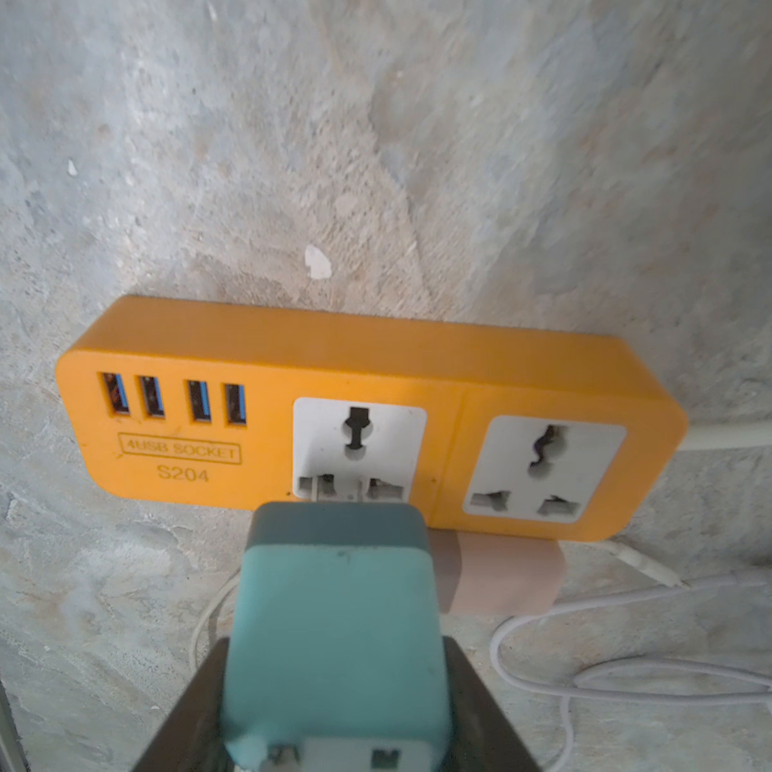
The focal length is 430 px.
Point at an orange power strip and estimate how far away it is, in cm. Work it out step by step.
Pixel: (231, 406)
Edge pixels: (61, 393), (677, 446)
Size in the image = sqrt((677 - 61)^2 + (446 - 393)^2) = 618 px
Actual size ≈ 15.7 cm
Distance = focal length * actual size / size in the image = 430 * 15.7 / 618 = 10.9 cm
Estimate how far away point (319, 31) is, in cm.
9.4
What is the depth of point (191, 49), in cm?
9.7
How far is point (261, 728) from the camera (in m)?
0.068
